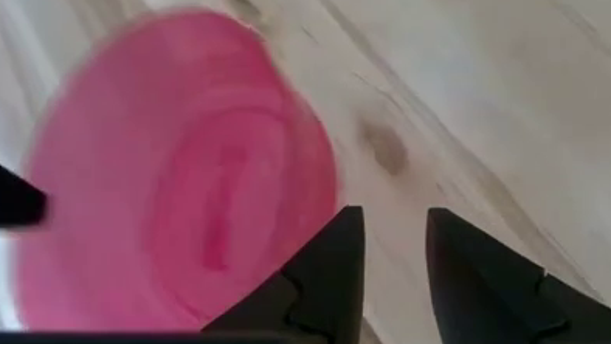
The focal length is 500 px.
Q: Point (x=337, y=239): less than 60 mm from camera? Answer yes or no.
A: no
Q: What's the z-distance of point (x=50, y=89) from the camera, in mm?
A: ~384 mm
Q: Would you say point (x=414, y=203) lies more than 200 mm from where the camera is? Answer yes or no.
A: yes
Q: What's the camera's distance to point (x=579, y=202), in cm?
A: ~22.4 cm
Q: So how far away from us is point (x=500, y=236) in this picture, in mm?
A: ~239 mm
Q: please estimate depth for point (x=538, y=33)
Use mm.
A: ~238 mm
